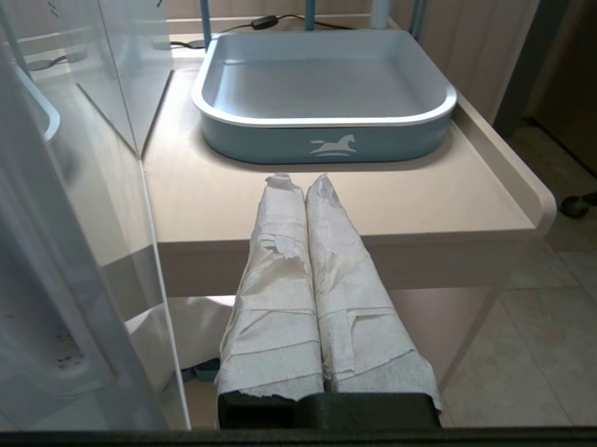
more distant: the point at 483,43 or the blue tray at 326,140: point at 483,43
viewer distance to the point at 574,364 (centimeters): 130.8
the point at 466,274 z distance from camera (centimeters): 48.6
depth at the point at 504,377 (centimeters): 126.3
the point at 189,154 camera range (centimeters): 51.6
camera proximity the point at 220,141 vs the point at 570,121: point at 220,141
true distance the point at 189,154 to the blue tray at 326,140 (centimeters): 17.6
